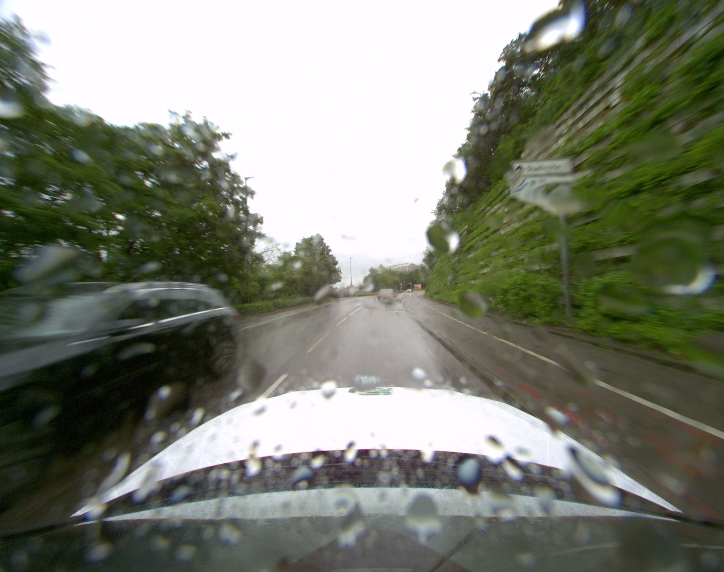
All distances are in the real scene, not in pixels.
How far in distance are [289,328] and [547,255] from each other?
9157mm

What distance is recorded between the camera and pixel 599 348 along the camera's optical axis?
514cm

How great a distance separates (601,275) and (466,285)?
44.7ft

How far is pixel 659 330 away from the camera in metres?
4.72

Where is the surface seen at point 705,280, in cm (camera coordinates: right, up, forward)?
(586, 6, 469)

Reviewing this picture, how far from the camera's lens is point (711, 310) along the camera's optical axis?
4445 millimetres

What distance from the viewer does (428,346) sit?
6.92 meters

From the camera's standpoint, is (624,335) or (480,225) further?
(480,225)

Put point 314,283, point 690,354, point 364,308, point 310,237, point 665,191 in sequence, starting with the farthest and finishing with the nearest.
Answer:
point 310,237 → point 314,283 → point 364,308 → point 665,191 → point 690,354

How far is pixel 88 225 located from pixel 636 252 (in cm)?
1186

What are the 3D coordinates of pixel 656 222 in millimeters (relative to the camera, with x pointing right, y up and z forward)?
(6256, 1315, 5849)

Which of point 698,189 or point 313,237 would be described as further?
point 313,237

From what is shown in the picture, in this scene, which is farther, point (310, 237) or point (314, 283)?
point (310, 237)

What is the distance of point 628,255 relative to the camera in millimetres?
6426

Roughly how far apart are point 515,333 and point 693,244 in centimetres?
363

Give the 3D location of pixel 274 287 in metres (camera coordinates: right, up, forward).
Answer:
(-7.05, -0.21, 20.59)

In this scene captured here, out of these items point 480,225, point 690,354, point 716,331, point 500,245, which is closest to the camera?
point 690,354

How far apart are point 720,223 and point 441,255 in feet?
97.0

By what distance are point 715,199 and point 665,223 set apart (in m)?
1.00

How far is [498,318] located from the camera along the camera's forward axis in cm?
979

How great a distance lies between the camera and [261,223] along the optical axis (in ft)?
41.3

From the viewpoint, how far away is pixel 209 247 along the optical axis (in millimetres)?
9098

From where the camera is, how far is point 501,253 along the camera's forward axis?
12698 millimetres
